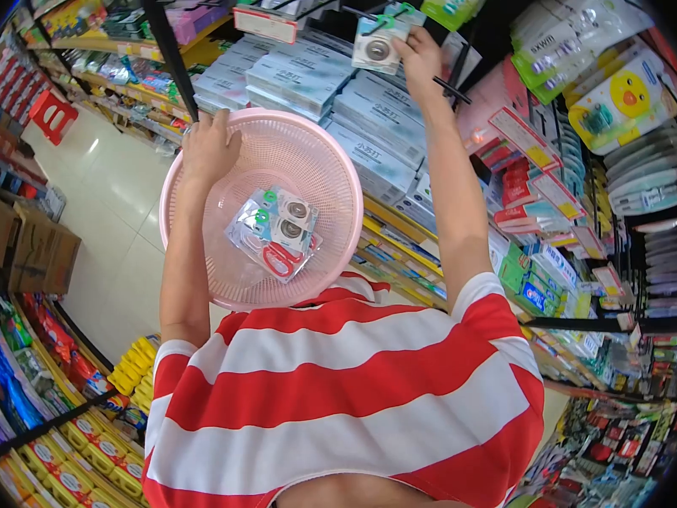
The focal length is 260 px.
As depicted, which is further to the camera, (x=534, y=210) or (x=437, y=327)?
(x=534, y=210)

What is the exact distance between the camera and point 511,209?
0.427 metres

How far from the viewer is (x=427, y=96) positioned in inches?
11.28

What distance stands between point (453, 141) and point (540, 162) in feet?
0.382

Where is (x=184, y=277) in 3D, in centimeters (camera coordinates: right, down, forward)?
(-19.2, 2.9, 28.3)

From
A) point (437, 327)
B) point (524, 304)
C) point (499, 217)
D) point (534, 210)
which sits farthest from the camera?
point (524, 304)

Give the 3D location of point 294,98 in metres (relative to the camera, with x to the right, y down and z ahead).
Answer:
(-0.081, -0.298, 0.428)

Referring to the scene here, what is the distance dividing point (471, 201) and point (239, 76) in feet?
1.835

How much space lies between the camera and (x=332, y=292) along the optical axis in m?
0.409

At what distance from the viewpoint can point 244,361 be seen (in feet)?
0.738

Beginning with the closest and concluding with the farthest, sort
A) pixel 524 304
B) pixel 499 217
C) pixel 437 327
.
pixel 437 327, pixel 499 217, pixel 524 304

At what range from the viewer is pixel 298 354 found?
0.240 metres

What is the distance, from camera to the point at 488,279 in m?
0.249

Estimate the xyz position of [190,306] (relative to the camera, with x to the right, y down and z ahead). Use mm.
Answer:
(-189, 67, 290)

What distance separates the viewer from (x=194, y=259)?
295mm

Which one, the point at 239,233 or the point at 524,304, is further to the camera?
the point at 524,304

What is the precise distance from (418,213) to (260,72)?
453mm

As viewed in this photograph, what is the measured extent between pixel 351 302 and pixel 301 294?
4.24 inches

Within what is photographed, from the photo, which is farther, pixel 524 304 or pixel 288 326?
pixel 524 304

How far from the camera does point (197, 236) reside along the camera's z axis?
298mm

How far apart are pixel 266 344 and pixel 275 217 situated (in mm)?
243

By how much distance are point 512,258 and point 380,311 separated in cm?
50.6

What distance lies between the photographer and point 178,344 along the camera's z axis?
24.4 centimetres
